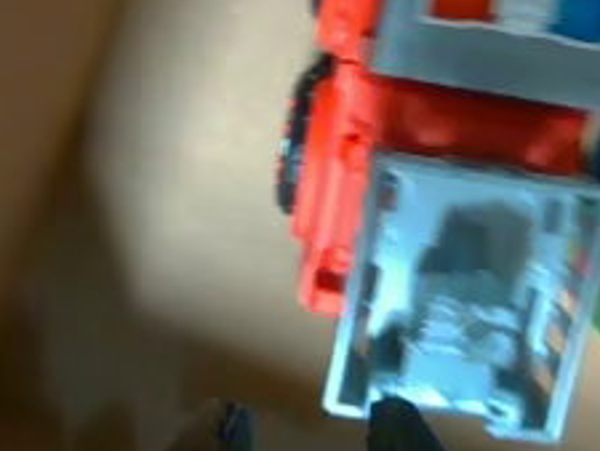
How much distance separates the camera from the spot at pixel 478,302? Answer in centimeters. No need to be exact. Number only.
14
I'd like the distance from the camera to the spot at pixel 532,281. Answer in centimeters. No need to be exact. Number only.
14
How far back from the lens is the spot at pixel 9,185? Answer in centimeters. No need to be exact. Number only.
17
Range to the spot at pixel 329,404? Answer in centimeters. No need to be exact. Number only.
14
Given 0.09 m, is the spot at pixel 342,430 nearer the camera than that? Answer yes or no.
No
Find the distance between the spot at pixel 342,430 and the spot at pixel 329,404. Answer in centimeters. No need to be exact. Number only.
9
